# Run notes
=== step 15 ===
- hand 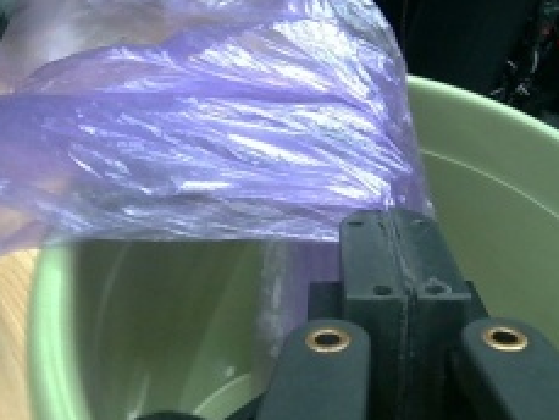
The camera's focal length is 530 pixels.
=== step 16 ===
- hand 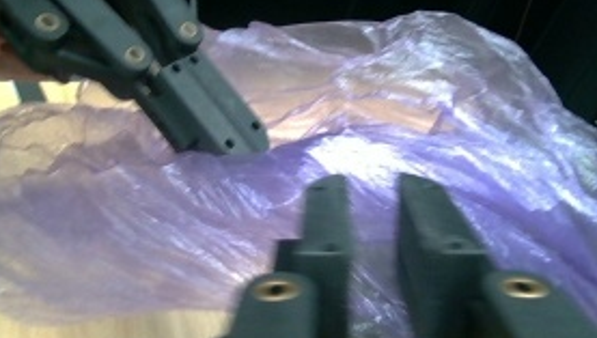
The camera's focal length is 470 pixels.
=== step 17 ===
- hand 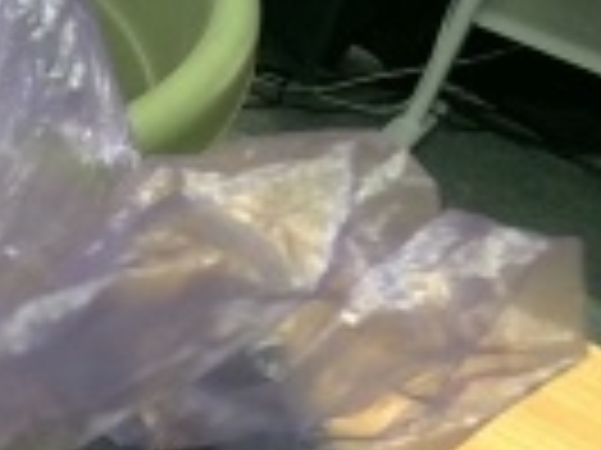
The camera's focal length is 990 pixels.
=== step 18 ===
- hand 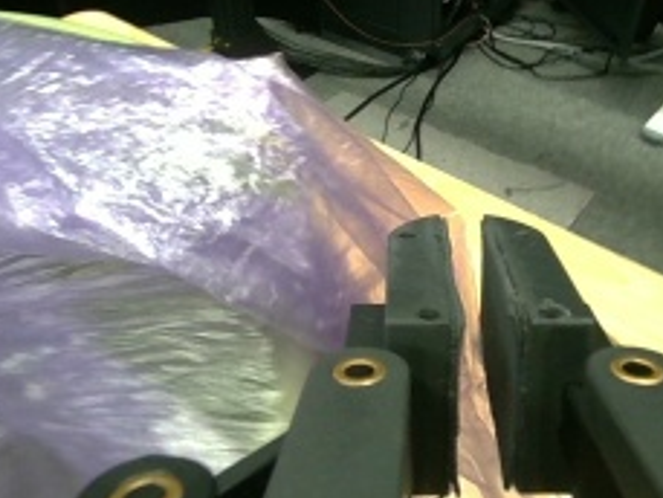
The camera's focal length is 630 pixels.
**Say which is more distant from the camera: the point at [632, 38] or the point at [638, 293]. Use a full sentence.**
Ranking the point at [632, 38] and the point at [638, 293] by depth, the farther comes out as the point at [632, 38].

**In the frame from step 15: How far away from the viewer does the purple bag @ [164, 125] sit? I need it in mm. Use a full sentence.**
From the lens, the purple bag @ [164, 125] is about 135mm away.

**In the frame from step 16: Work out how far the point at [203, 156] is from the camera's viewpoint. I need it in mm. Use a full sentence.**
Looking through the camera, the point at [203, 156] is about 131mm away.

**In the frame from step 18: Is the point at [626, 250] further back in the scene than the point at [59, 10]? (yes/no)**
no

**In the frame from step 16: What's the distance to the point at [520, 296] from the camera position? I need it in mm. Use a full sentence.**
The point at [520, 296] sits 64mm from the camera.

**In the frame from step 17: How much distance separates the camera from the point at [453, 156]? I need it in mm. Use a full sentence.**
The distance between the lens and the point at [453, 156] is 2098mm.

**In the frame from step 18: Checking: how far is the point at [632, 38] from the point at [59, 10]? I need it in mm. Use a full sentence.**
The vector from the point at [632, 38] to the point at [59, 10] has a length of 1378mm.

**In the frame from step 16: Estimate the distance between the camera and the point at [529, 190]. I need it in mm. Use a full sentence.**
From the lens, the point at [529, 190] is about 125mm away.

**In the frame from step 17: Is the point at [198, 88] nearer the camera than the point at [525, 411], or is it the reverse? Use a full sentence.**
Between the point at [198, 88] and the point at [525, 411], the one that comes first in depth is the point at [198, 88].

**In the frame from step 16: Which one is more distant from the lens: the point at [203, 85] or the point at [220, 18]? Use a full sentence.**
From the camera's viewpoint, the farther of the point at [203, 85] and the point at [220, 18] is the point at [220, 18].

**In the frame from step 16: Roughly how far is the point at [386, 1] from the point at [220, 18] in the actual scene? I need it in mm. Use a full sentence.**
From the point at [386, 1] to the point at [220, 18] it is 530mm.

